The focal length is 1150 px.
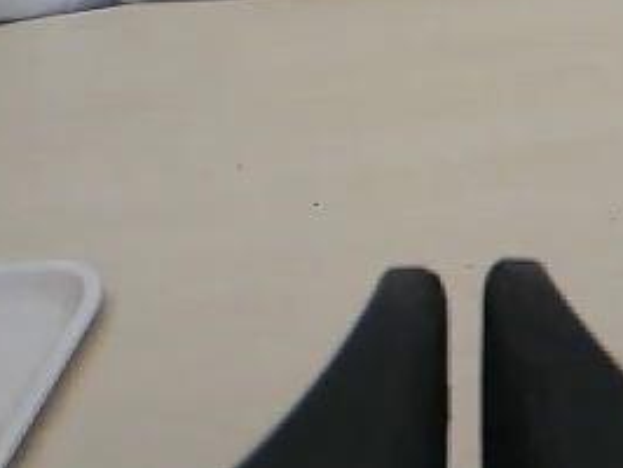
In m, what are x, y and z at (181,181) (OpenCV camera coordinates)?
(-0.062, -0.026, 0.561)

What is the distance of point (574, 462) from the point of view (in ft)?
0.259

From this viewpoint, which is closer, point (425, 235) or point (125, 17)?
point (425, 235)

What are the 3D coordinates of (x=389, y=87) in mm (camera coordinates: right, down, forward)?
(40, -74, 587)

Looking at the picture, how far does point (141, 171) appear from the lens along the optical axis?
57.7cm

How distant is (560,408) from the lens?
0.087 meters

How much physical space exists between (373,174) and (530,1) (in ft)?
0.574

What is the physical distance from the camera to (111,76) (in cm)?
67.4

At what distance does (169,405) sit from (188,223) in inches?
4.48

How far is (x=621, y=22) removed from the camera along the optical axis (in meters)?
0.585

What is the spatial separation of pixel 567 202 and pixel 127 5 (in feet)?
1.270

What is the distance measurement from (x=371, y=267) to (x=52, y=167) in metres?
0.210

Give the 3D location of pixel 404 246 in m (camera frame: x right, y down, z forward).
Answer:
(0.038, 0.005, 0.475)

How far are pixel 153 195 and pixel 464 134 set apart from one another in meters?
0.150

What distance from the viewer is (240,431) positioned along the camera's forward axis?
16.40 inches

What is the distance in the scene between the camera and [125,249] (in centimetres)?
52.5

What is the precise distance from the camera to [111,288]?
50.3 cm

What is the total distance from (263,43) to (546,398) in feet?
1.940

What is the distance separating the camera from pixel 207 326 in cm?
46.6

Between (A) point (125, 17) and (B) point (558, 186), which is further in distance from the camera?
(A) point (125, 17)
